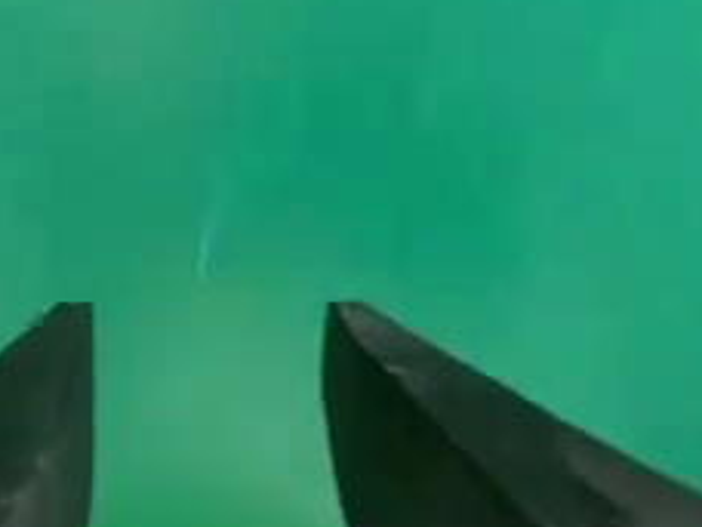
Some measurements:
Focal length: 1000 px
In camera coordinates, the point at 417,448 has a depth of 8.3 centimeters.
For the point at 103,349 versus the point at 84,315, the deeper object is the point at 103,349.
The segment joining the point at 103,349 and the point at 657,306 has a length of 10.5 centimeters.
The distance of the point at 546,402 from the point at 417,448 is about 12.6 centimeters.
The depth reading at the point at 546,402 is 20.5 centimeters.
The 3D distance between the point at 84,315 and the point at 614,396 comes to 13.2 centimeters.
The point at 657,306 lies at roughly 20.2 centimeters from the camera.
